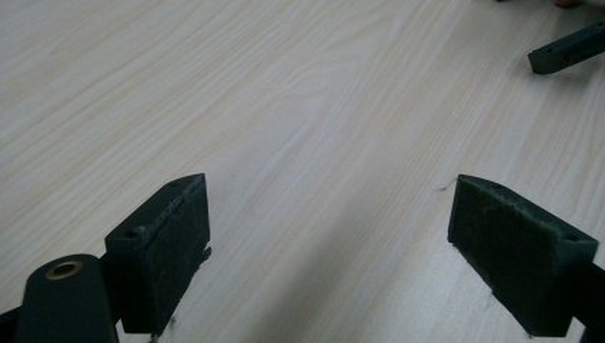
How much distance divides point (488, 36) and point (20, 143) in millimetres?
346

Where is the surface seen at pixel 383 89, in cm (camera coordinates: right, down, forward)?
(5.7, -5.9, 22.0)

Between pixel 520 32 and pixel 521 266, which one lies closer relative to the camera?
pixel 521 266

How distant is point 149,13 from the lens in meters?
0.255

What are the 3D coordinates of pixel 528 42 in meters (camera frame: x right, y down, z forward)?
(0.180, -0.103, 0.245)

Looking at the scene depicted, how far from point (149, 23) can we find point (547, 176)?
0.308 m

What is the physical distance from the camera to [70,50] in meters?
0.235

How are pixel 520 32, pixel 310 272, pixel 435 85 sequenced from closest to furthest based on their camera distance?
pixel 310 272, pixel 435 85, pixel 520 32

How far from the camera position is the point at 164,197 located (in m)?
0.080

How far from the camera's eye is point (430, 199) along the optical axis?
0.598 feet

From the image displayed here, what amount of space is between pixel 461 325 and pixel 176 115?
0.207 m

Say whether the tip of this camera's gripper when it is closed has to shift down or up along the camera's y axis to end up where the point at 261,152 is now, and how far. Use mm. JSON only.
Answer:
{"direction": "up", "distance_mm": 20}

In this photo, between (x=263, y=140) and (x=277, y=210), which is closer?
(x=277, y=210)

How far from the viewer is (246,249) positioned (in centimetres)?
16.8

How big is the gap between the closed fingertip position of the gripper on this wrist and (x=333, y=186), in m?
0.072

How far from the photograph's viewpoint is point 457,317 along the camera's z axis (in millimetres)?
153

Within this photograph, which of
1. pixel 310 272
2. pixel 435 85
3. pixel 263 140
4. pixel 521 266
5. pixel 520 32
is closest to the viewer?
pixel 521 266

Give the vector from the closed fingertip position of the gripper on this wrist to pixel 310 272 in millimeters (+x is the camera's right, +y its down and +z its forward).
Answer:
(-6, 45, 49)

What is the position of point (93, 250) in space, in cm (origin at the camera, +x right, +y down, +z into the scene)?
(-11.3, 4.3, 16.6)

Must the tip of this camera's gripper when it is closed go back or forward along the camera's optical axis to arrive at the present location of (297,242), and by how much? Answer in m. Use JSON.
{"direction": "forward", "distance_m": 0.056}

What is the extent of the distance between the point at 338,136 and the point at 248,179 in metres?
0.064

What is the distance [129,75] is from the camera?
224 mm

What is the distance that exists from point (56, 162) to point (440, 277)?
0.235m

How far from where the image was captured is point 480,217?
0.084 m

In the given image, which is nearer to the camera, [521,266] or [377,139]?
[521,266]

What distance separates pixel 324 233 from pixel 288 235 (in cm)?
2.0

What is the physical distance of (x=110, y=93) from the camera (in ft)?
0.707
